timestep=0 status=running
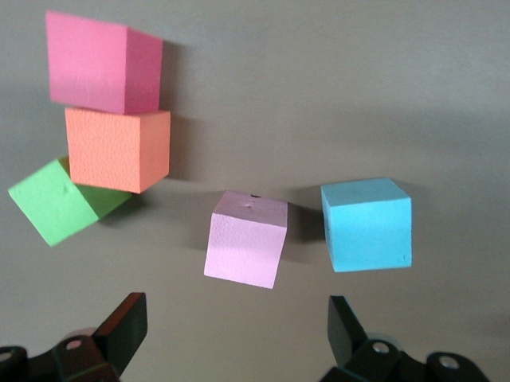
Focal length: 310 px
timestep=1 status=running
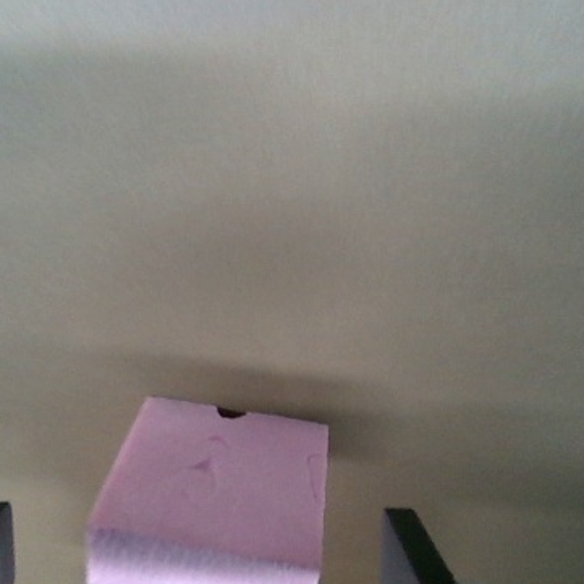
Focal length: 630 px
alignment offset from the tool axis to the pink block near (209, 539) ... right: 0.1 in / up: 0.2 in
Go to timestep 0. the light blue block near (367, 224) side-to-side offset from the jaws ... right: 3.7 in
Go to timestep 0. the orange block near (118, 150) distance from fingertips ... 6.0 in
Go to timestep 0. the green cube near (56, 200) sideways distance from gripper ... left: 6.3 in
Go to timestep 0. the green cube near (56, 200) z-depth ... 10.2 in
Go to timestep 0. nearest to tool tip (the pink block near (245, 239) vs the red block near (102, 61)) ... the pink block
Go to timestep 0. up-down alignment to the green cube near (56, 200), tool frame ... up: 1.9 in
